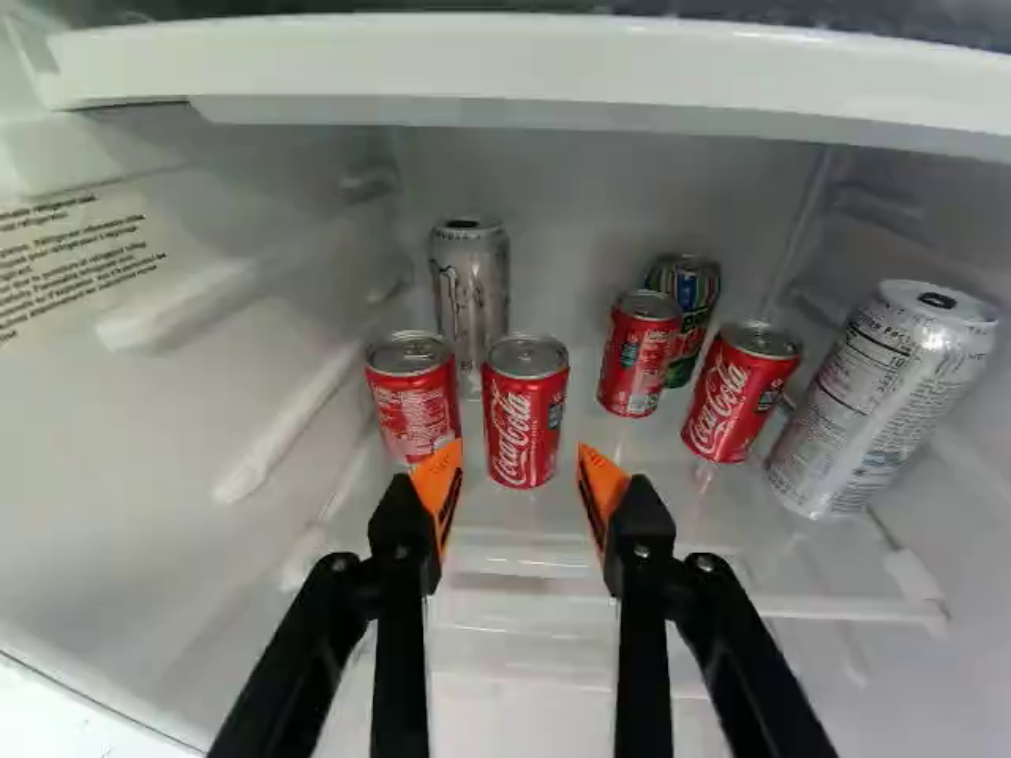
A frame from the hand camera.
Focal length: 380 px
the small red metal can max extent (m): 0.11
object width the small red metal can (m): 0.05
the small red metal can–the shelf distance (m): 0.08
